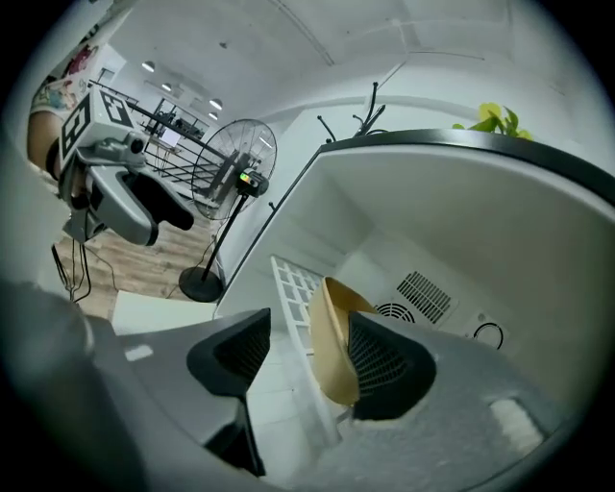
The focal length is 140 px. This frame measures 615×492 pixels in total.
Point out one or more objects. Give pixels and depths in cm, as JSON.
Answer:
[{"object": "container", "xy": [331, 341], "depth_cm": 10.8}]

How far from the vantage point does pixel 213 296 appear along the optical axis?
1.08 metres

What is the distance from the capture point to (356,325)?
8.0 cm

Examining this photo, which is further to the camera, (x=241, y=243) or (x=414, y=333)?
(x=241, y=243)

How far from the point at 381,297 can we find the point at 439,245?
0.454ft

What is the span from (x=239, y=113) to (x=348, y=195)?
4.27m

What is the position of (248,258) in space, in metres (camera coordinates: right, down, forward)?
(-0.110, 0.032, 0.256)

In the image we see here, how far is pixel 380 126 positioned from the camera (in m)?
0.72

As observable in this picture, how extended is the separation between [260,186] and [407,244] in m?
0.88

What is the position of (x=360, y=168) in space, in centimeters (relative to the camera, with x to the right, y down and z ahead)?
(6.2, -8.6, 15.4)

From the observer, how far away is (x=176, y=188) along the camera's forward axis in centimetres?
203.5

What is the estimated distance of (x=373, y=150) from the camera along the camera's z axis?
11.4 centimetres

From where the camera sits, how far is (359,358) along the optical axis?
0.07 metres

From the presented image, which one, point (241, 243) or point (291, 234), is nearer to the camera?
point (291, 234)

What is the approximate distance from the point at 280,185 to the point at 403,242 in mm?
1083

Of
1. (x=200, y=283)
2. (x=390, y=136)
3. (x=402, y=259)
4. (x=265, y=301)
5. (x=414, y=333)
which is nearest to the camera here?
(x=414, y=333)

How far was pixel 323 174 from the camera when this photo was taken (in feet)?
0.75

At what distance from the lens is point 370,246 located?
30.3 cm
